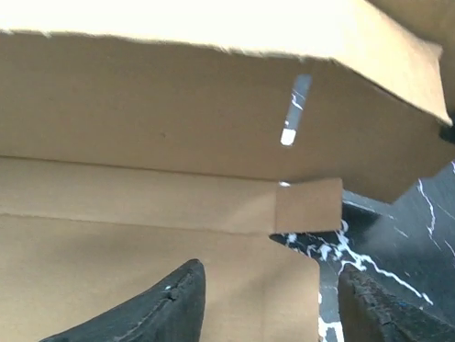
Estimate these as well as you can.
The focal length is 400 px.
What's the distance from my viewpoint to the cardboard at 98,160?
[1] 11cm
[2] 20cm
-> 2
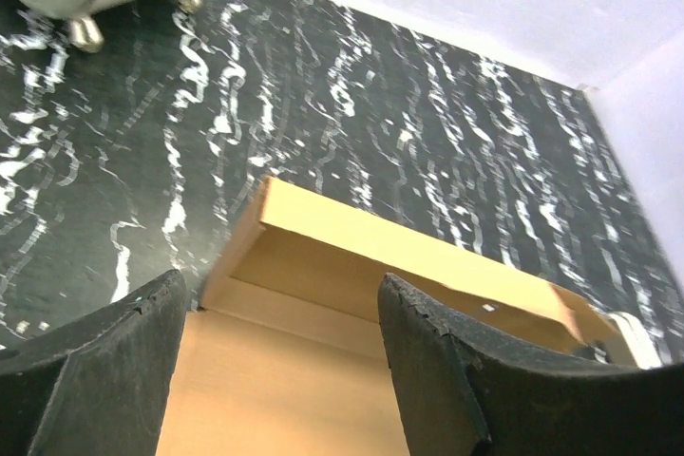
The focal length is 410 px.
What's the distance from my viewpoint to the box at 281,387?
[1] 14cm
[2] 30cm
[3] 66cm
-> 2
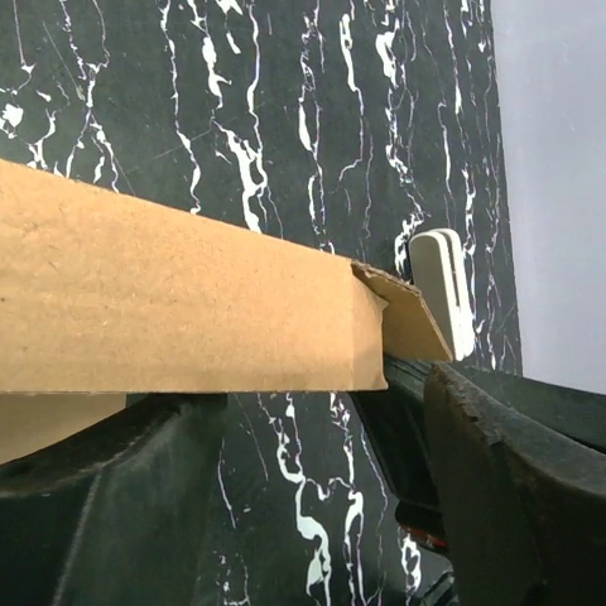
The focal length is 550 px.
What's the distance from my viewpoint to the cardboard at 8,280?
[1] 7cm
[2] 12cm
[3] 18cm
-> 1
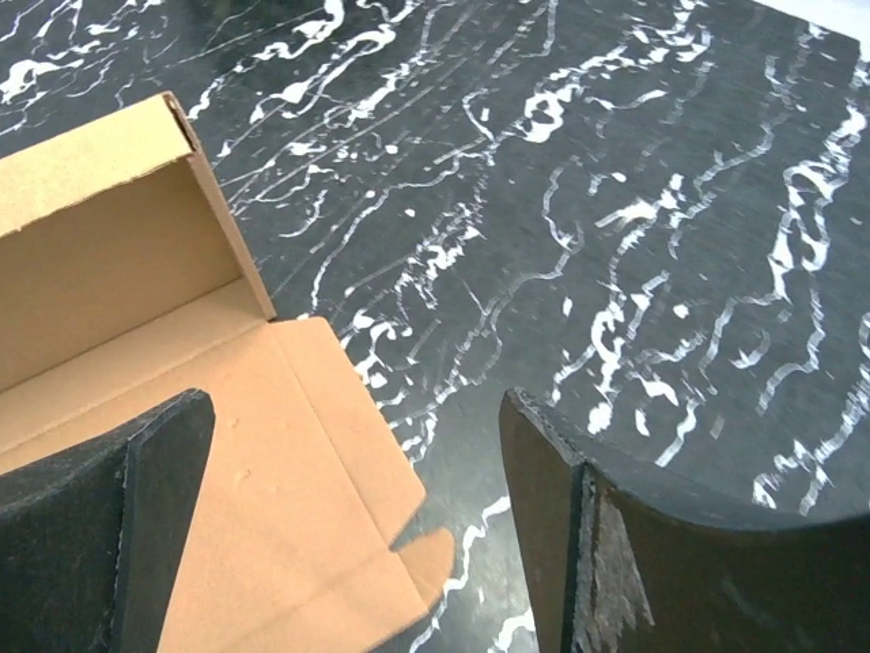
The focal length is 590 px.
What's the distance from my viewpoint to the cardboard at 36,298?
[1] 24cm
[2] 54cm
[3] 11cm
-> 1
